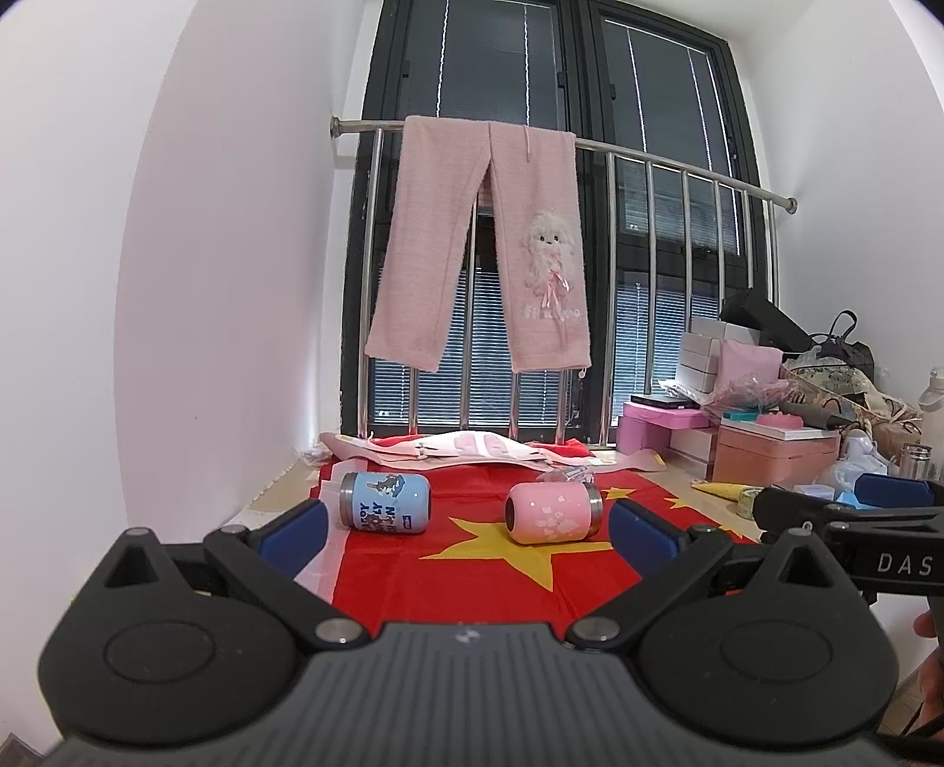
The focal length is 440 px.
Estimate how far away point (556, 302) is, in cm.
97.6
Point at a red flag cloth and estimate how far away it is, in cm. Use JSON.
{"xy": [472, 567], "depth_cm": 45.9}
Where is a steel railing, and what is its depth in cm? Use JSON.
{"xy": [687, 216], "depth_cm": 107.4}
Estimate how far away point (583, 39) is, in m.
1.09
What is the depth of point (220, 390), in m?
0.52
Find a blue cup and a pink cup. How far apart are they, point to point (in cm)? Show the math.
Blue cup: pixel (384, 503), depth ≈ 52.1 cm
Pink cup: pixel (552, 512), depth ≈ 50.5 cm
Offset in the image plane ≈ 20.3 cm
Depth offset = 52.1 - 50.5 = 1.6 cm
Total distance = √(offset in the image plane² + depth offset²) = √(20.3² + 1.6²) = 20.4 cm
